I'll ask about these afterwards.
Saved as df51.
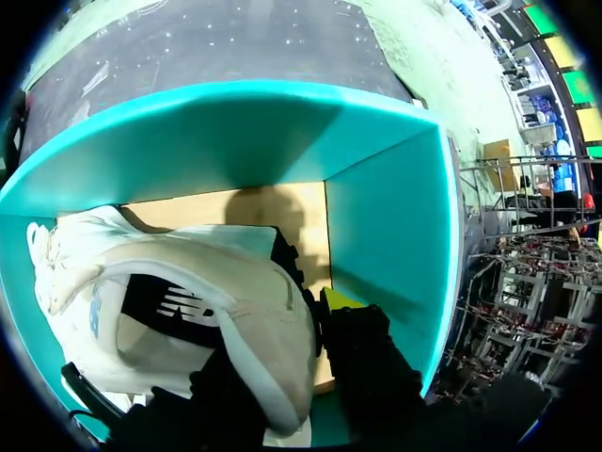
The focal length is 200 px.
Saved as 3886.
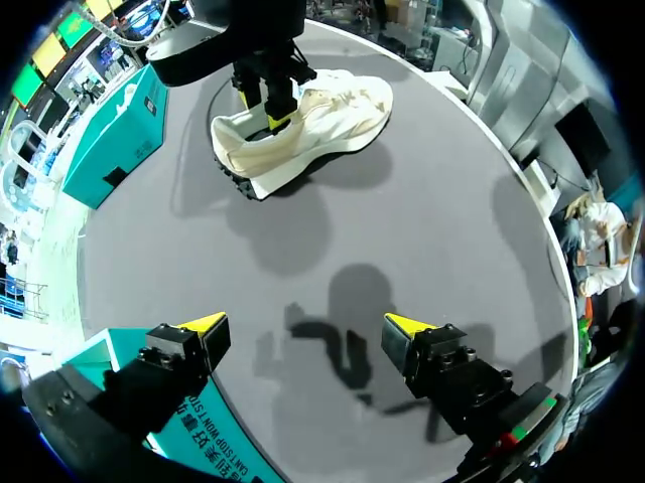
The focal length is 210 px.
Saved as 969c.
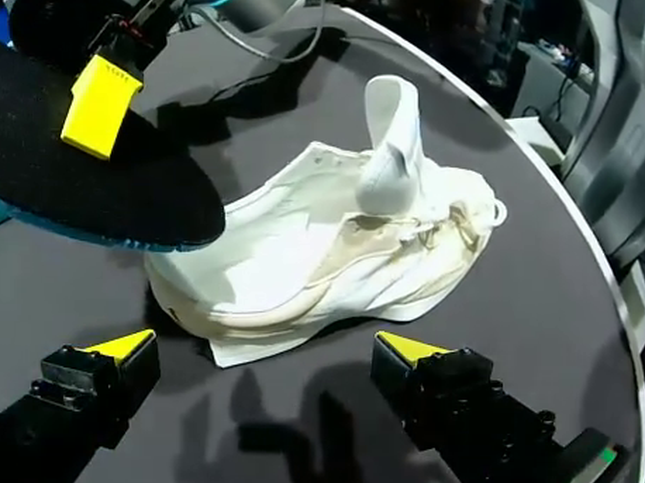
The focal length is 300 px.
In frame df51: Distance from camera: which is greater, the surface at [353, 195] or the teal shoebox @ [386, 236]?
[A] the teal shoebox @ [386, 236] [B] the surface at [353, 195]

B

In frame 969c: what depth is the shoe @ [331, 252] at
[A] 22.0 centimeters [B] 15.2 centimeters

B

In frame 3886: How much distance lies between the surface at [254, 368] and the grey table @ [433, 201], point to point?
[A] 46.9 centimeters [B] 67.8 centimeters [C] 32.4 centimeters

C

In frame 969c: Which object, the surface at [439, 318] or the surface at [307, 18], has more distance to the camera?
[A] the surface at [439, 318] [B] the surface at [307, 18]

B

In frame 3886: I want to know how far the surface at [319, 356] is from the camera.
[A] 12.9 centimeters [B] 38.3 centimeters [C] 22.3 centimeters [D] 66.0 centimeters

C

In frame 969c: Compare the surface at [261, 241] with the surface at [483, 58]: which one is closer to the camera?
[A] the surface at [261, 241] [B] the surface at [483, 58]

A

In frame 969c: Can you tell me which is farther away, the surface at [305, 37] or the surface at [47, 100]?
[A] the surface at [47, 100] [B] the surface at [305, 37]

B

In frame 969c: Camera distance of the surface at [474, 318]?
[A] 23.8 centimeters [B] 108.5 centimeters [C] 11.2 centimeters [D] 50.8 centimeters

A

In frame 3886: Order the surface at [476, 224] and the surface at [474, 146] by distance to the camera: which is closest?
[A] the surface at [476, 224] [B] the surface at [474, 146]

A

